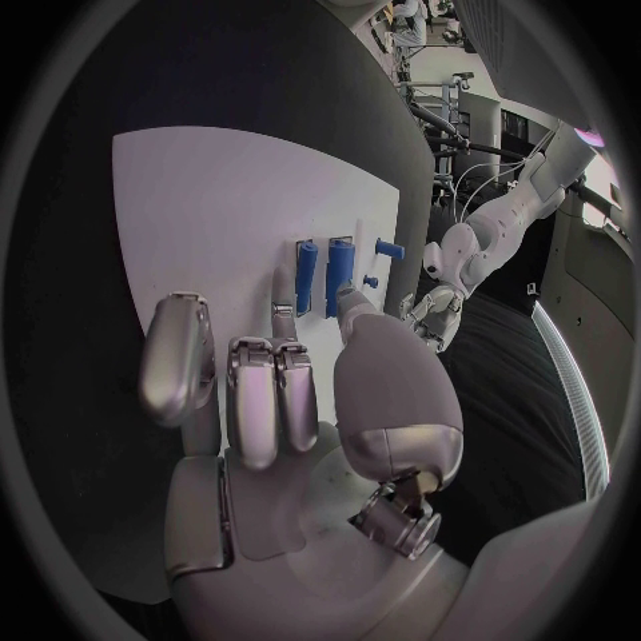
**Question:** is the camera less than 40 cm away from the blue block at (x=341, y=275)
**Answer:** yes

**Question:** Range to the point at (x=354, y=120)?
**Answer:** 15.8 cm

**Question:** the depth at the point at (x=441, y=318)?
**Answer:** 31.0 cm

**Question:** Give me the range from the camera to the point at (x=241, y=183).
**Answer:** 10.0 cm

